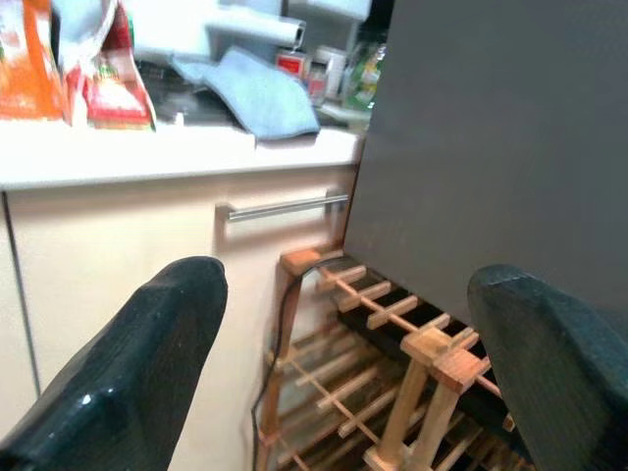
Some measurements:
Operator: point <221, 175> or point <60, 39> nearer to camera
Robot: Point <60, 39> is closest.
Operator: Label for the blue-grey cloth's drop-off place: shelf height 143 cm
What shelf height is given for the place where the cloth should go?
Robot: The shelf height given is 143 cm.
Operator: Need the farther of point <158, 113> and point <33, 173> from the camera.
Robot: It's point <158, 113>.
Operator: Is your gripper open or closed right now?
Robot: My gripper is open, with its two dark fingers spread apart.
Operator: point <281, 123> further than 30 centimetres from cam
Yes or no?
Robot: yes
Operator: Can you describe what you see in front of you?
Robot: I see a kitchen area with a cream cabinet that has a metal bar handle, and a white countertop above it holding colourful packets, a blue-grey cloth and some other items. To the right, a wooden slatted rack stands in front of the cabinet, with a large dark grey panel above it. My two dark gripper fingers show at the lower left and right.
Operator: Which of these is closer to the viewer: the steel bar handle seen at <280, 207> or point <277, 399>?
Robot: I'd say the steel bar handle seen at <280, 207>.
